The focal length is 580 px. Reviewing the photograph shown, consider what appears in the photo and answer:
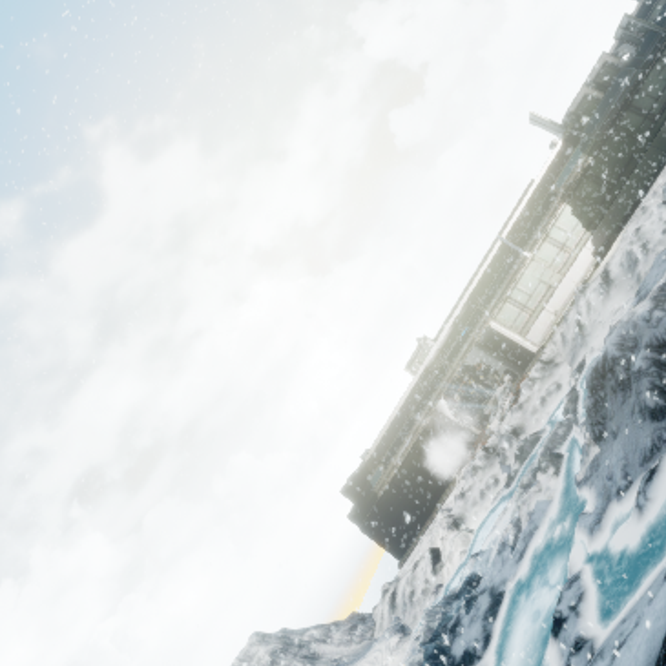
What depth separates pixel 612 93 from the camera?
27527 millimetres

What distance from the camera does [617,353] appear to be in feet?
50.4

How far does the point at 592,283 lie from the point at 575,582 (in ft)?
55.2

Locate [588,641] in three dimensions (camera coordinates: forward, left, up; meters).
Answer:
(11.77, -4.55, -5.38)

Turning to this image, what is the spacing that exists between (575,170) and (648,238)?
279 inches

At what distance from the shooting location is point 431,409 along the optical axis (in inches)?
1311

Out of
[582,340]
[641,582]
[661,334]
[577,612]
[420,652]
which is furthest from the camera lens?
[582,340]

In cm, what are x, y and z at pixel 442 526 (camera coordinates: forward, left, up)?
(2900, -499, -861)

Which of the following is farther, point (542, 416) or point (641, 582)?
point (542, 416)

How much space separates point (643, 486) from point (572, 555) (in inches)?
117

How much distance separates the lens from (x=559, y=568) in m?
16.1

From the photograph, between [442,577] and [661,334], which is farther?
[442,577]

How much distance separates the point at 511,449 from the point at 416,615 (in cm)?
819

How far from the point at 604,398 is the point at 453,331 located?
18.6 m

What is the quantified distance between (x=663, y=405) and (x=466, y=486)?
1655 cm

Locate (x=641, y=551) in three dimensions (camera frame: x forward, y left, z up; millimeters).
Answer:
(12377, -5883, -4043)

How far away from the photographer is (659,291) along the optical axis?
14.9 meters

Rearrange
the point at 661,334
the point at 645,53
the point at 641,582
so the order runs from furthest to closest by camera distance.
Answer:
the point at 645,53
the point at 661,334
the point at 641,582

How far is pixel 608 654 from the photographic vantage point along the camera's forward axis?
10.4m

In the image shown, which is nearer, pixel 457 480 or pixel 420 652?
pixel 420 652

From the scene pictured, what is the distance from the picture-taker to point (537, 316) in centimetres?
3040

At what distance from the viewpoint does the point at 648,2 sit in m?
37.2

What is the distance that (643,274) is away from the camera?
75.9ft
